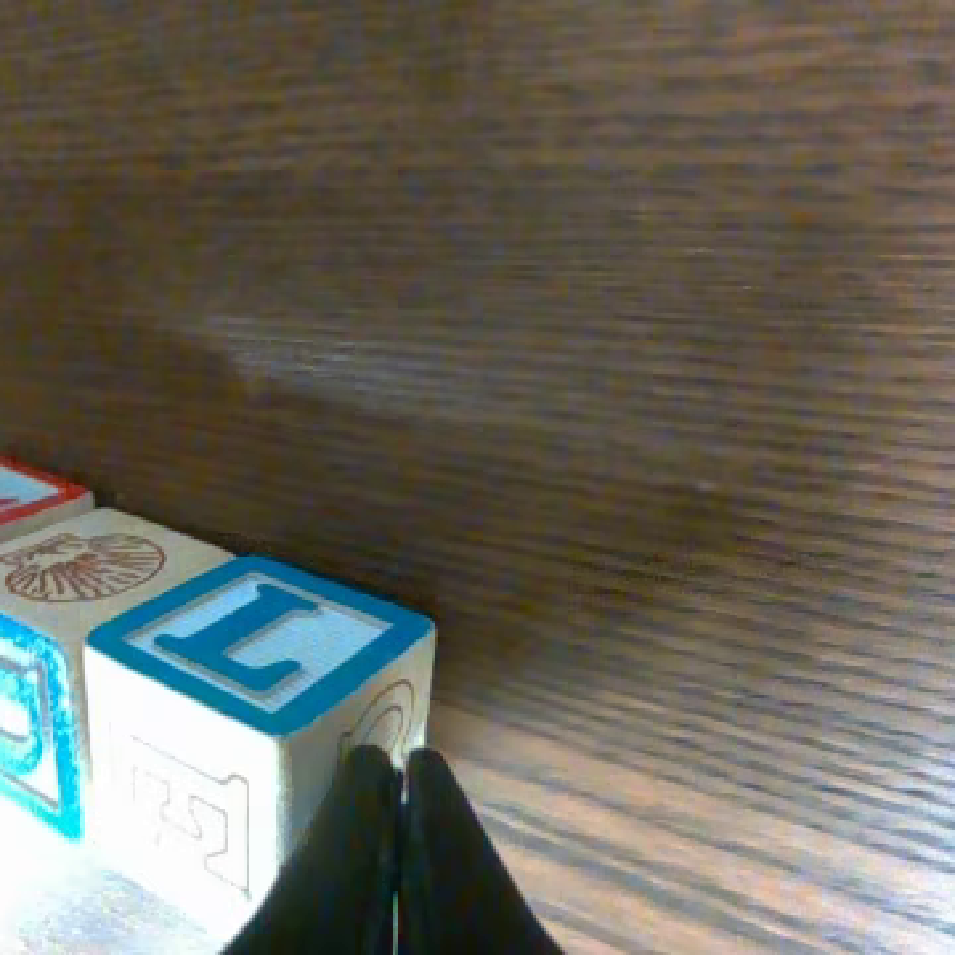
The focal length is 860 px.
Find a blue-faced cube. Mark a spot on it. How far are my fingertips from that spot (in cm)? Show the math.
Where the fingertips would meet: pixel (388, 790), depth ≈ 9.5 cm
Blue-faced cube: pixel (266, 672), depth ≈ 9.3 cm
Forward = object depth - fingertip depth = 9.3 - 9.5 = -0.2 cm
Right of the fingertips ≈ -1.3 cm
Down from the fingertips ≈ -1.4 cm
Straight-line distance = √(forward² + right² + down²) = √((-0.2)² + (-1.3)² + (-1.4)²) = 1.9 cm
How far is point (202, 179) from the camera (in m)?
0.109
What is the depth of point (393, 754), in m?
0.102
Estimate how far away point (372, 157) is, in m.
0.096
